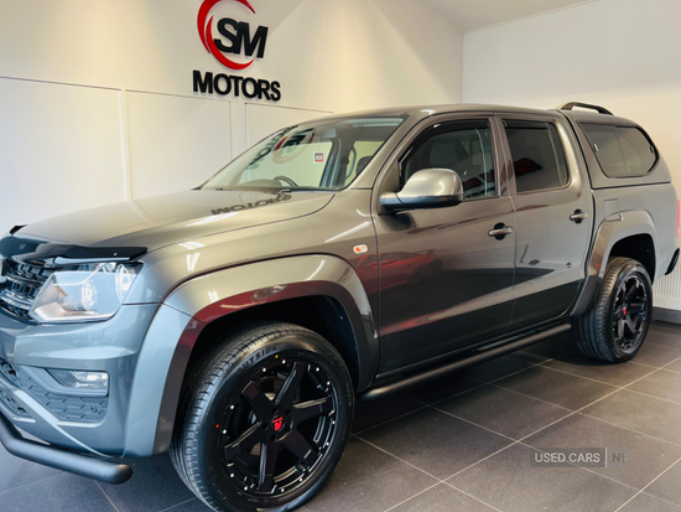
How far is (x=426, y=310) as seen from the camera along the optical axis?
8.02ft

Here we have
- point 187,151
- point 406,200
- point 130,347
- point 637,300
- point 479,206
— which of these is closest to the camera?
point 130,347

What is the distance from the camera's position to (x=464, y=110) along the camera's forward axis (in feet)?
9.07

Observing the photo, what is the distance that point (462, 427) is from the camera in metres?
2.89

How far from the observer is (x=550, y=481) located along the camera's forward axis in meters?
2.36

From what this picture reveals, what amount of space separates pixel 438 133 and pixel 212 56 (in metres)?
3.04

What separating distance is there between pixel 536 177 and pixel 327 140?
3.89 ft

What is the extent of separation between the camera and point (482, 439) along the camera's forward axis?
2.75 m

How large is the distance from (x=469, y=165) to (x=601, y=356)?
1847mm

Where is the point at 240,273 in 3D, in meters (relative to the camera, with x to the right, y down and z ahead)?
(-0.35, 0.06, 1.87)

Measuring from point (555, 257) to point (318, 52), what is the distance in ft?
12.0

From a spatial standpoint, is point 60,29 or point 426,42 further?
point 426,42

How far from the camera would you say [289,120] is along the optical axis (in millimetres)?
5443

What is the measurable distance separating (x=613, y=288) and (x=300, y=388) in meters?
2.39

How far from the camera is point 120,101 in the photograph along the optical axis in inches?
172

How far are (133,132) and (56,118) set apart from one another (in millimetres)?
597

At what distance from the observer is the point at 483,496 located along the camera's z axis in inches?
88.4

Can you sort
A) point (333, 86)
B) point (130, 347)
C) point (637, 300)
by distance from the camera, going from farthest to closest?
point (333, 86) > point (637, 300) > point (130, 347)

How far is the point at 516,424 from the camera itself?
2906mm

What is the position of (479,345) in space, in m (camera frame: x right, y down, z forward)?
(0.73, 0.47, 2.85)

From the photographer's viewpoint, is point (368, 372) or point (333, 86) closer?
point (368, 372)

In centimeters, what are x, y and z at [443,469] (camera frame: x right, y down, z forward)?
(47, 96, 247)
